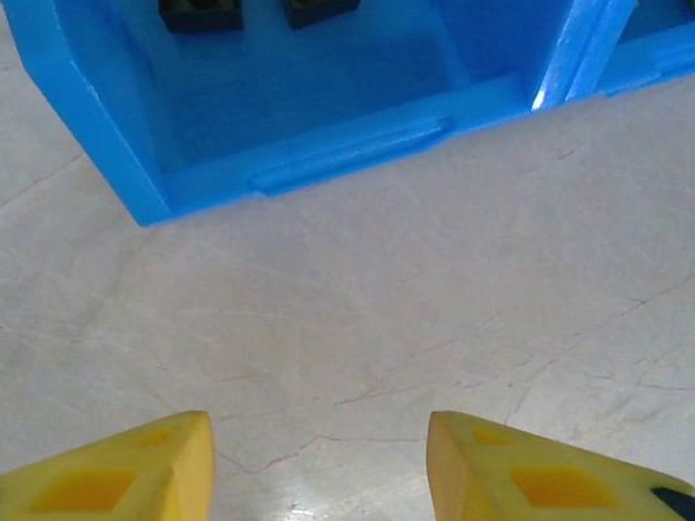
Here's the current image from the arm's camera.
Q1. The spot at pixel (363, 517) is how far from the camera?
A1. About 237 millimeters.

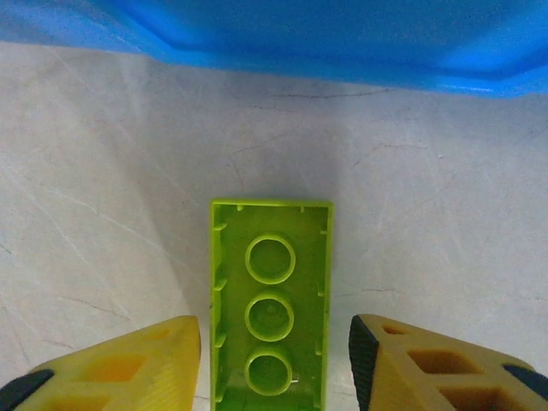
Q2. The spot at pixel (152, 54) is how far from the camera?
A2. About 69 millimeters.

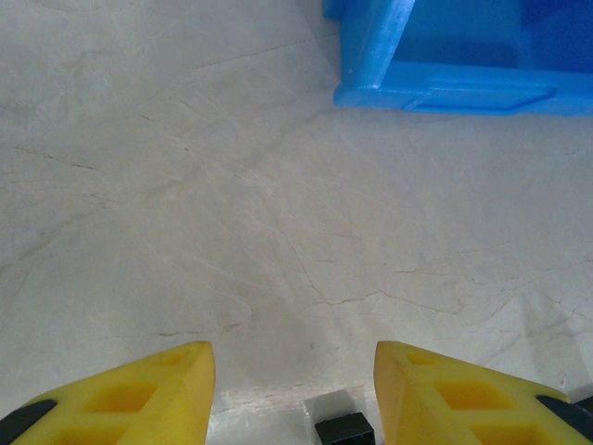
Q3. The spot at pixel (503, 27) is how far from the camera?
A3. About 241 millimeters.

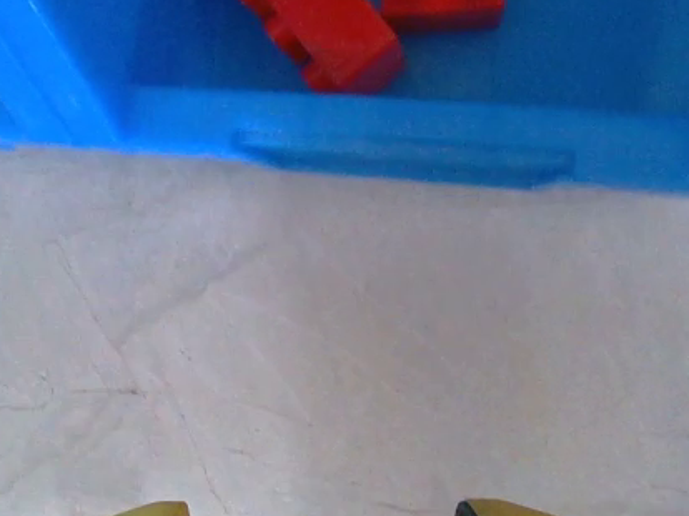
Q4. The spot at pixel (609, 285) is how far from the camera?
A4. About 191 millimeters.

